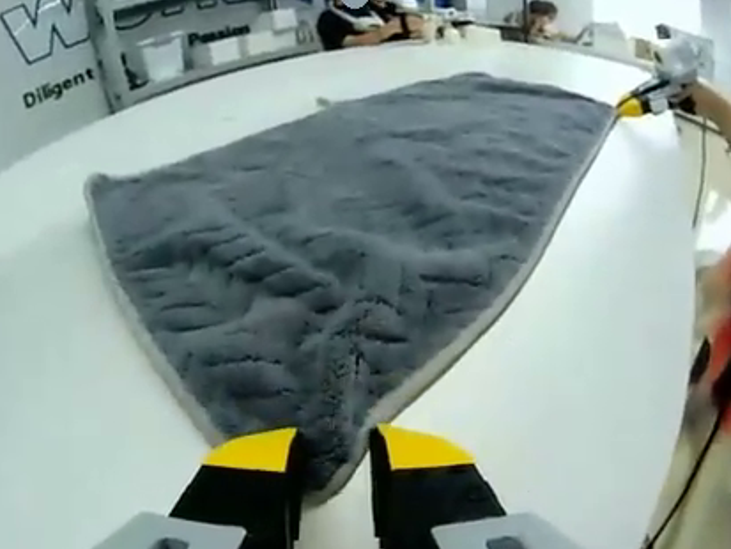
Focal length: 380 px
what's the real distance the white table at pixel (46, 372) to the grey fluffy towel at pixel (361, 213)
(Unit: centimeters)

21.4 cm.

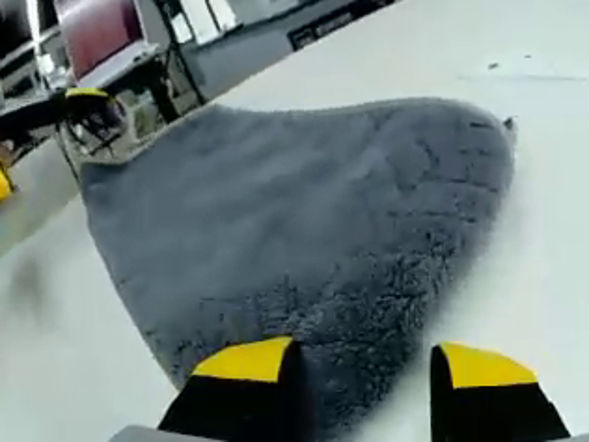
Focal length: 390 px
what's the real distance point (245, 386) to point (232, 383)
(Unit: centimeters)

0.3 cm.

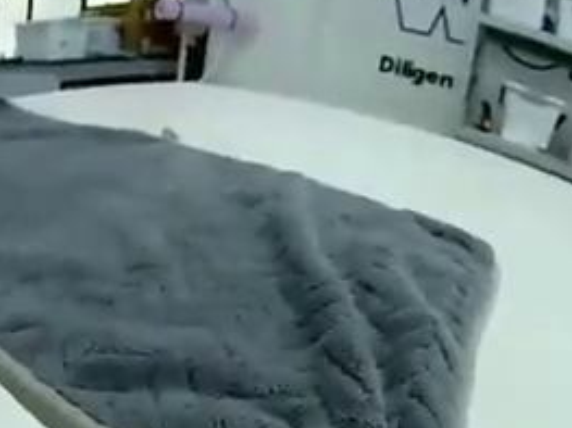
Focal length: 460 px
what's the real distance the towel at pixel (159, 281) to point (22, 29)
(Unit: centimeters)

293.3 cm.

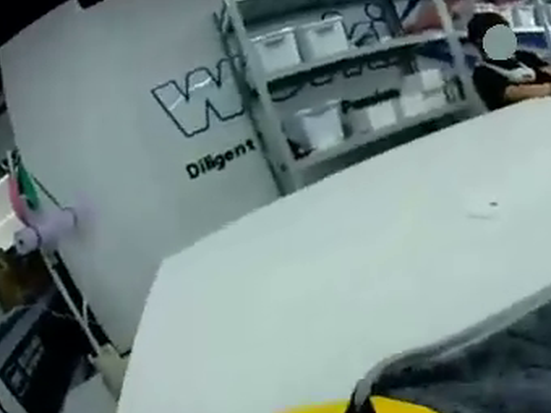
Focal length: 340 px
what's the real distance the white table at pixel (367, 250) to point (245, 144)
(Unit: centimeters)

224.2 cm.

